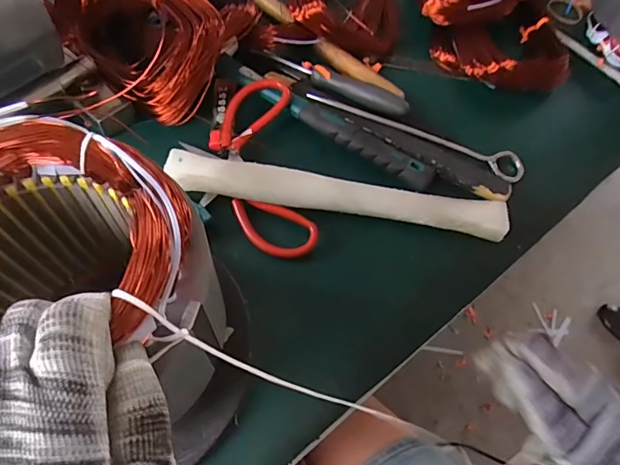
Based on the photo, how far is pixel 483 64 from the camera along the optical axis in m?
0.473

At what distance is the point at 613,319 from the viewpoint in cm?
112.5

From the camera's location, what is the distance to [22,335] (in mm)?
157

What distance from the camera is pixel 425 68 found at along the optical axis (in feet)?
1.641

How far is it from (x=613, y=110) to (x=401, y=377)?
0.736 metres

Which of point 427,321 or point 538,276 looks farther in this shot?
point 538,276

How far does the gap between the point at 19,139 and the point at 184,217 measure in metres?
0.087

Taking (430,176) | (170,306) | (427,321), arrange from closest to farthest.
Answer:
(170,306)
(427,321)
(430,176)

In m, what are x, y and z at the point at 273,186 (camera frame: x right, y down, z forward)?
(-0.031, -0.040, 0.391)

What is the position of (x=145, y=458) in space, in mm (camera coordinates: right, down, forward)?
(-58, 80, 158)

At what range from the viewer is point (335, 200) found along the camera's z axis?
388 millimetres

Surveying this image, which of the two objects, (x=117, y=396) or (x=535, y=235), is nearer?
(x=117, y=396)

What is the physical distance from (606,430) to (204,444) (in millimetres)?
255

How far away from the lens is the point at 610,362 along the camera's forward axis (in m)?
1.150

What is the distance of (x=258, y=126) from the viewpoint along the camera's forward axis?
421mm

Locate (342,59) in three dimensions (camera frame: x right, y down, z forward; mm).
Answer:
(35, -184, 475)

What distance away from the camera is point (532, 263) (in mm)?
1140

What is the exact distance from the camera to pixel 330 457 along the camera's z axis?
558mm

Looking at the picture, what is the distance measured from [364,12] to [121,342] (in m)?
0.454

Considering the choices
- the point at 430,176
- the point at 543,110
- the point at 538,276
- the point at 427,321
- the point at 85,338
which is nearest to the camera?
the point at 85,338

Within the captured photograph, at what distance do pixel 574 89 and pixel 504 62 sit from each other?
103mm

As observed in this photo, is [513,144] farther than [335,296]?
Yes

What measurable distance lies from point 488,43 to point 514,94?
0.066m
